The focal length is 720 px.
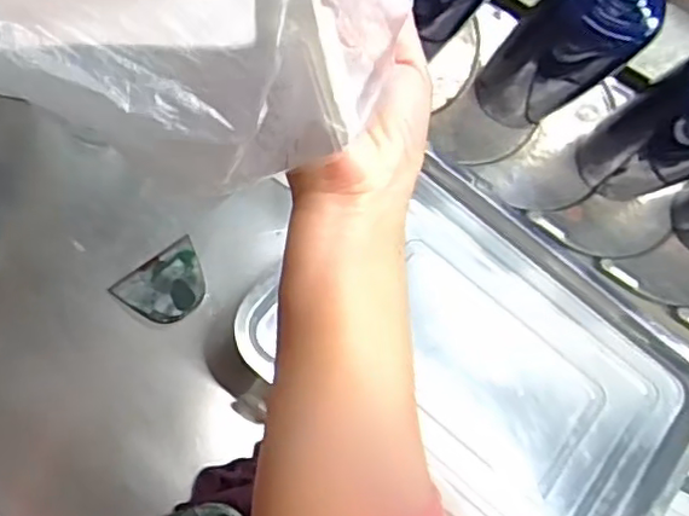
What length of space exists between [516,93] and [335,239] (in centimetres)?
44.7

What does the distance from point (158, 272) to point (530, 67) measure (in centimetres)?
37.3

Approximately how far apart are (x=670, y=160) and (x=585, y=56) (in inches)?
5.39

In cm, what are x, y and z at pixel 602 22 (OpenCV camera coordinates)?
(18.5, -17.8, 59.1)

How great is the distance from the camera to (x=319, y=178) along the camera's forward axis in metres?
0.31

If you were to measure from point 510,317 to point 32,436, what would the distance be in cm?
41.4

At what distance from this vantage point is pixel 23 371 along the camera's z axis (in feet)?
1.85

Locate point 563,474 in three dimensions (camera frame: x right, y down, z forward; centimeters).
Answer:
(16.4, 17.1, 62.3)

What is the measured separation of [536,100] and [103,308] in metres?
0.43

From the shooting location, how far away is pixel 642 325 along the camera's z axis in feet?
2.22

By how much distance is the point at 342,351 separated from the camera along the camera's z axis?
31.0cm

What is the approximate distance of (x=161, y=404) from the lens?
1.928 ft

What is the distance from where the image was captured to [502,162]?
0.72 metres

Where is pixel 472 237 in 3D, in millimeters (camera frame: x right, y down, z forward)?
(102, -18, 656)

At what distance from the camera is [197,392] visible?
1.959 feet

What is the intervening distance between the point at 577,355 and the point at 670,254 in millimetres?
154

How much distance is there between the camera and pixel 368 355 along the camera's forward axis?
31.4 centimetres

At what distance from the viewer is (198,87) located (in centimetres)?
26.2

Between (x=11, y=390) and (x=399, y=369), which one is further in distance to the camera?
(x=11, y=390)
